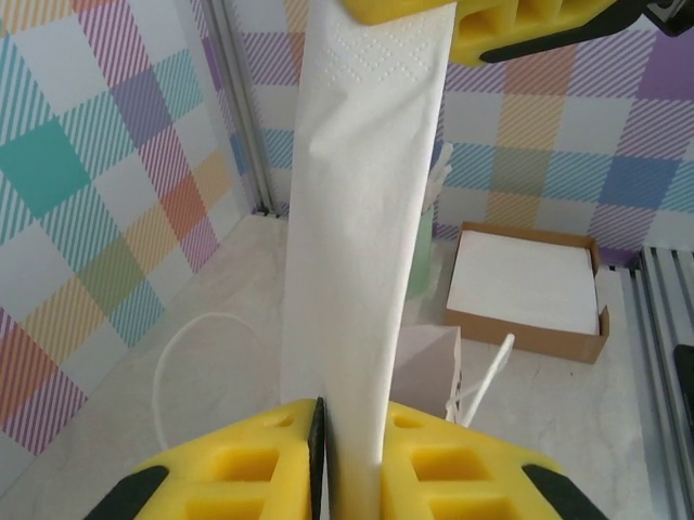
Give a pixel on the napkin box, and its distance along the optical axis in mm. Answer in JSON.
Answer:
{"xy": [527, 284], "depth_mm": 627}

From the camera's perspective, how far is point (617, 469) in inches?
18.39

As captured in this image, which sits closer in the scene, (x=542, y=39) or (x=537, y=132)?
(x=542, y=39)

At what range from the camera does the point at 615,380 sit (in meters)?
0.55

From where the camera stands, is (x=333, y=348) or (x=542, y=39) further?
(x=542, y=39)

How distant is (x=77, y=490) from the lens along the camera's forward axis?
20.04 inches

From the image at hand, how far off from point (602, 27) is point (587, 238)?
650 millimetres

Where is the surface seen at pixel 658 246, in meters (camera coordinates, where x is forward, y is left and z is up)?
(0.715, -0.540, 0.025)

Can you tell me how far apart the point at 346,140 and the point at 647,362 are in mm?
651

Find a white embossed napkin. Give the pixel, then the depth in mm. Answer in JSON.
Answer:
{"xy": [363, 217], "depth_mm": 80}

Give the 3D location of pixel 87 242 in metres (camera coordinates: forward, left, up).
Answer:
(0.565, 0.339, 0.026)

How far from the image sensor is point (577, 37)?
0.11 metres

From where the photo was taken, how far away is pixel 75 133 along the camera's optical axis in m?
0.53

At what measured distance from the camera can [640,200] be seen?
679mm

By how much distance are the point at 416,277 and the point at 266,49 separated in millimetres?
475

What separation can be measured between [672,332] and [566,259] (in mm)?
168

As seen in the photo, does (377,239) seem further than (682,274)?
No

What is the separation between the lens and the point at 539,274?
0.64 meters

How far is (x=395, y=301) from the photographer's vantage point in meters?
0.07
